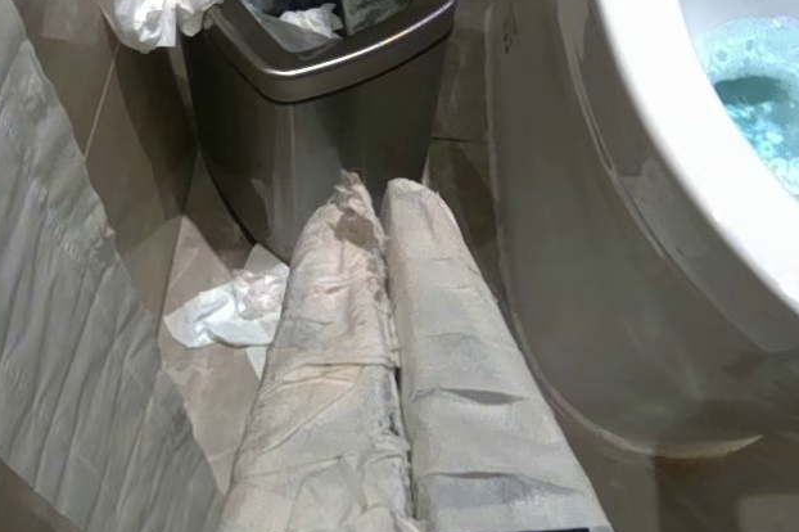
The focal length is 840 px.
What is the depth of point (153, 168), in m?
0.77
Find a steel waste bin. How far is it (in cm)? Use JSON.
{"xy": [314, 64], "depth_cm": 59.6}
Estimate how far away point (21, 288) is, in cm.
25.8
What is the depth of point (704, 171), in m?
0.40
